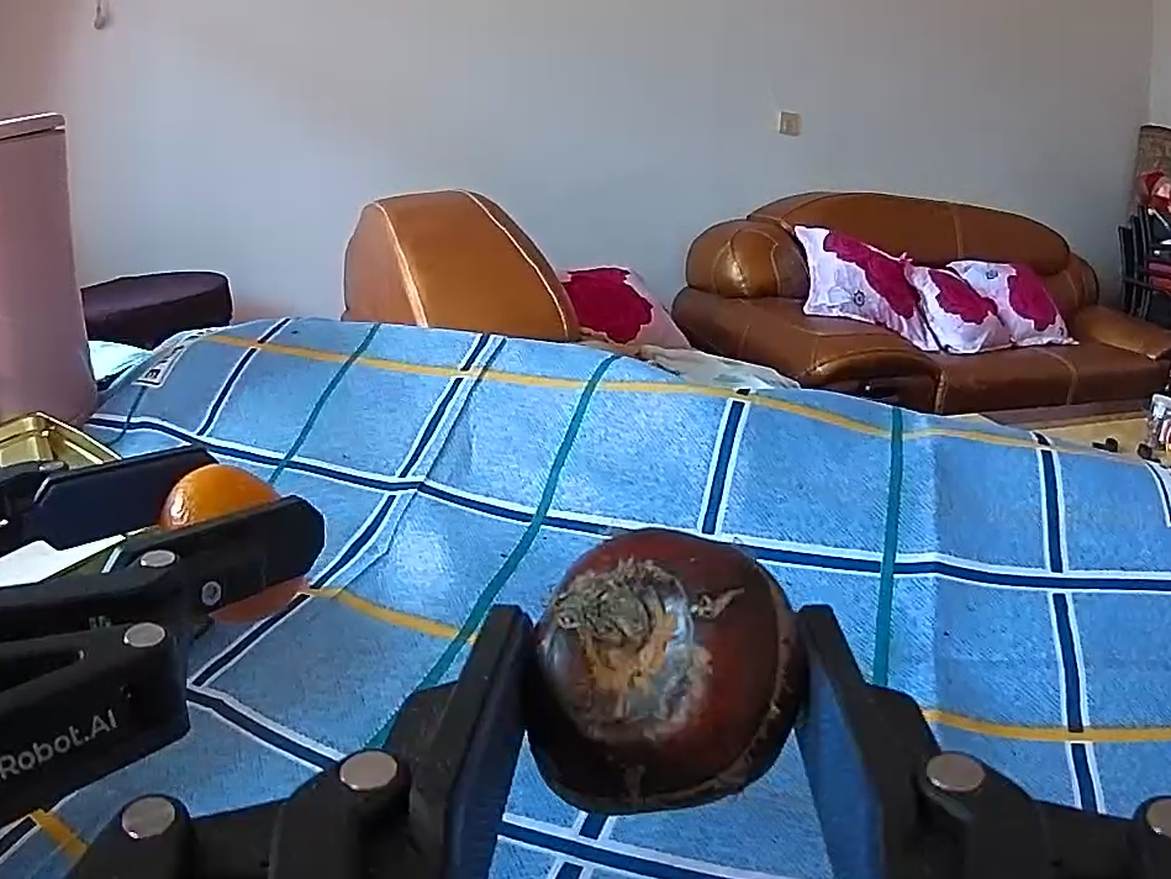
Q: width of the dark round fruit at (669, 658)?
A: About 3.9cm
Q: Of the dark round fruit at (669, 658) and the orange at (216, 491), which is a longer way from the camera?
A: The orange
